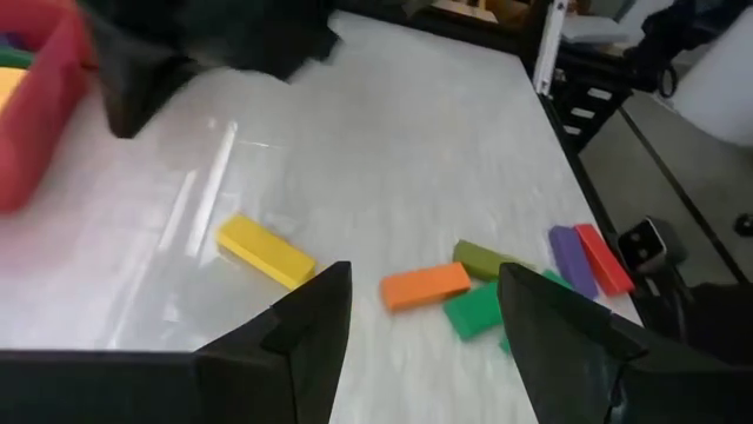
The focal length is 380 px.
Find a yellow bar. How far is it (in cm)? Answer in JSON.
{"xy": [265, 251], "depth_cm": 28.3}
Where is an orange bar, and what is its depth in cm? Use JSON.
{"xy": [425, 286], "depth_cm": 29.9}
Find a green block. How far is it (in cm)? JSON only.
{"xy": [472, 310], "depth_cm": 29.8}
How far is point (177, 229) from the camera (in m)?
0.29
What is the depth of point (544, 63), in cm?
60.4
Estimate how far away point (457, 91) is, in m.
0.53
